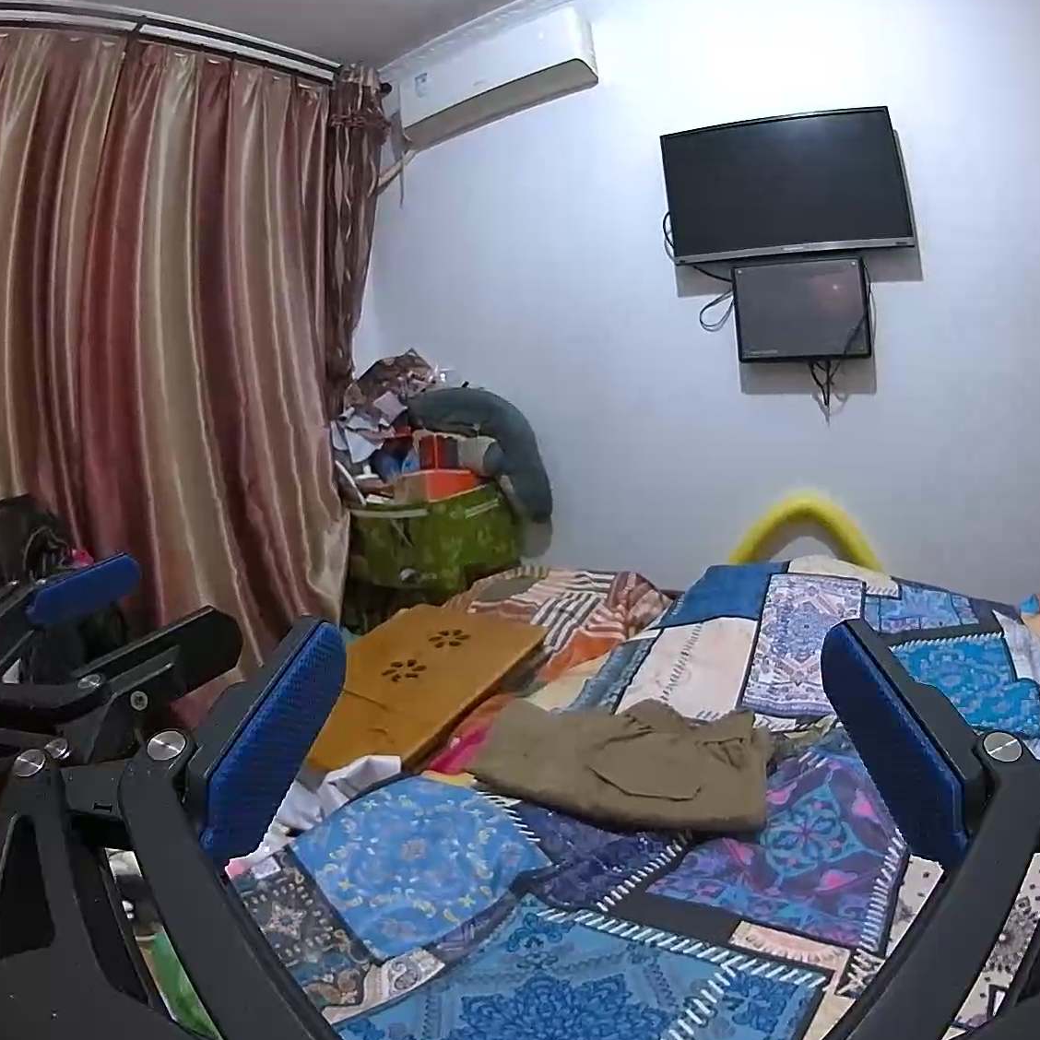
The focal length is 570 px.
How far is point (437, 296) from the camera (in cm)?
212.5
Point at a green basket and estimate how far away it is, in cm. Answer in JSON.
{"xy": [445, 545], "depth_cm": 170.6}
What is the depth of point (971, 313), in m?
1.307
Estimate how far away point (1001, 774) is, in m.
0.061
